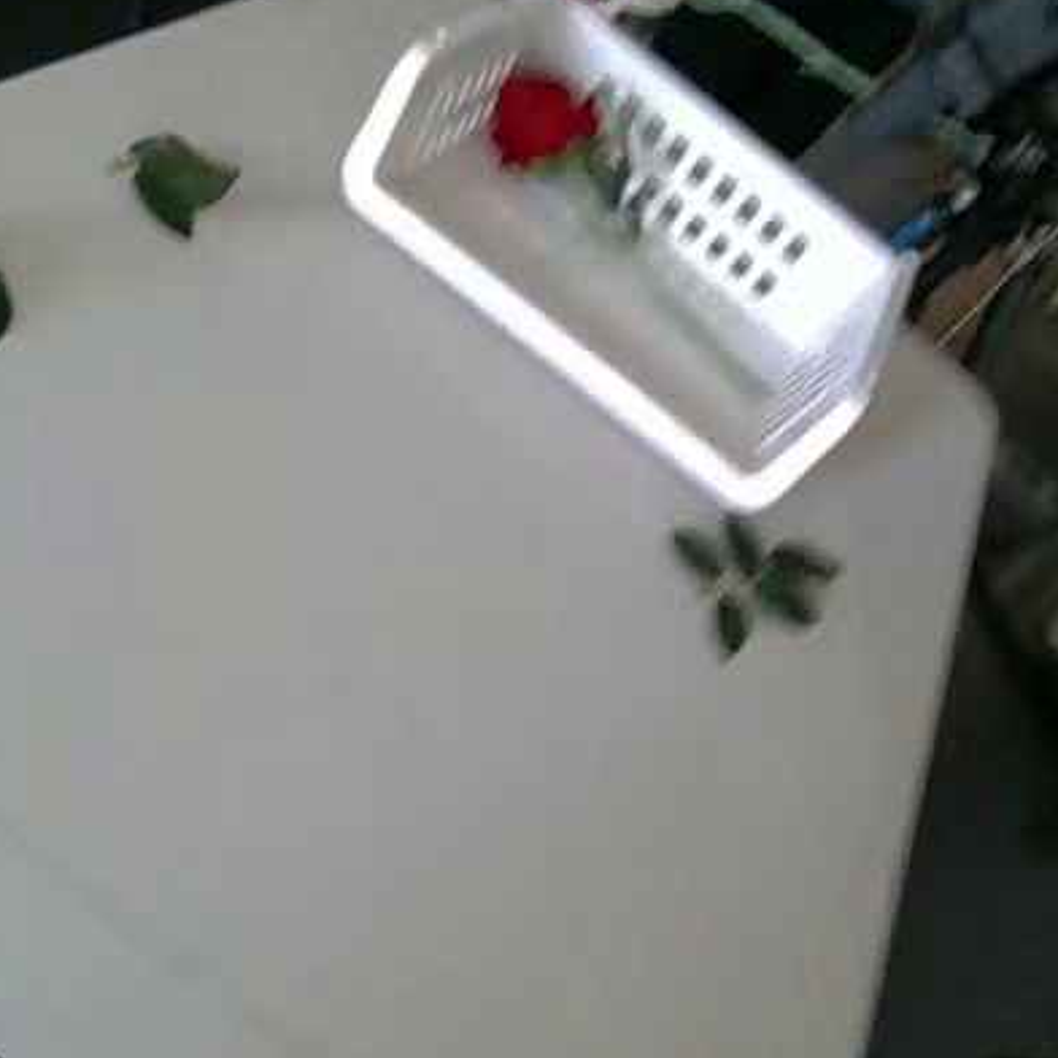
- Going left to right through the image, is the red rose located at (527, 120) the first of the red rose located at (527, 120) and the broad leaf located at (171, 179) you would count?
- No
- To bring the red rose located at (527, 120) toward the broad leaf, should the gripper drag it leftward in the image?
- Yes
